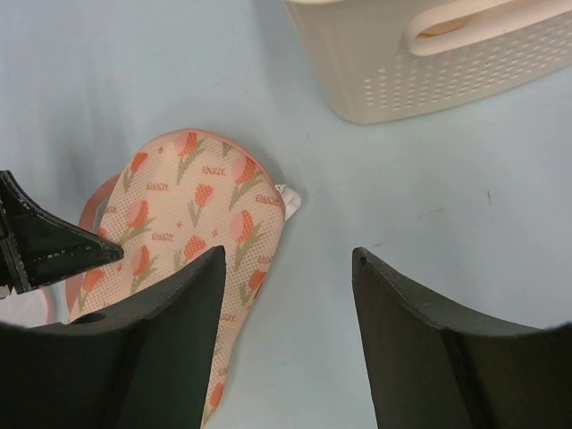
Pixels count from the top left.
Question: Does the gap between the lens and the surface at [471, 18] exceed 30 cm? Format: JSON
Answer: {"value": false}

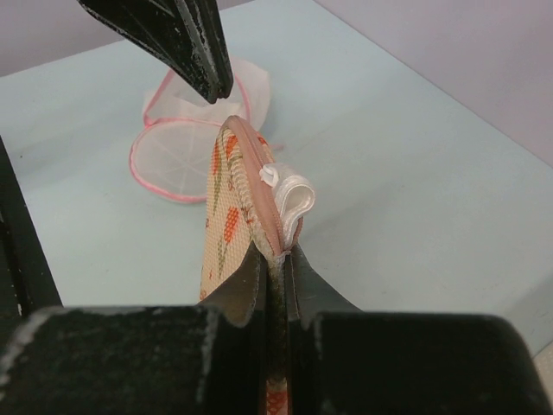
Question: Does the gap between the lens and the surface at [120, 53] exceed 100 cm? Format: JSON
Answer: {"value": false}

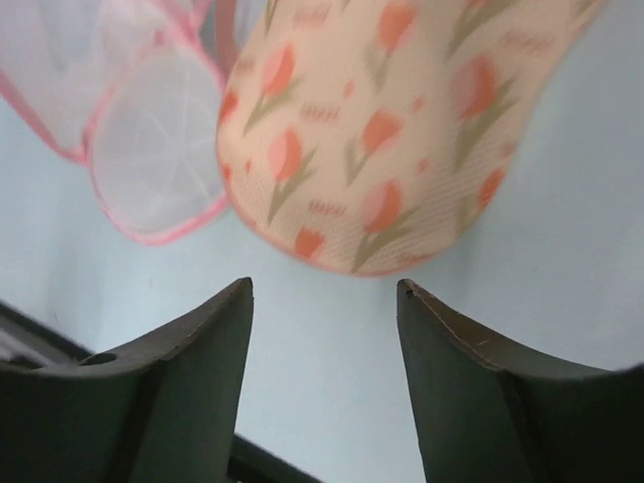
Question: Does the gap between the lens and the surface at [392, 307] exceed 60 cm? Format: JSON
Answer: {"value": false}

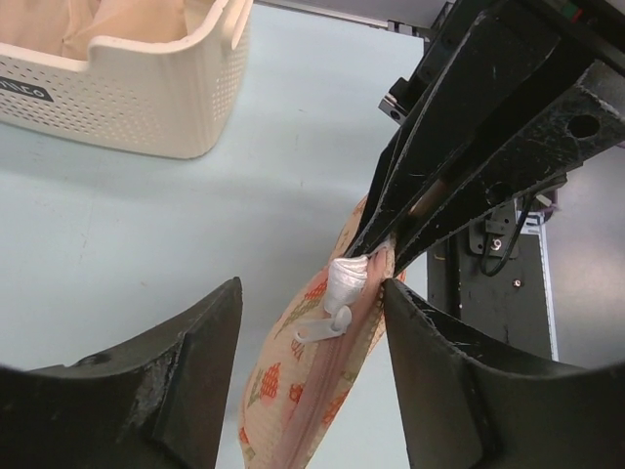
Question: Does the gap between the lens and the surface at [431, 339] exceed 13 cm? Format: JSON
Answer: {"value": false}

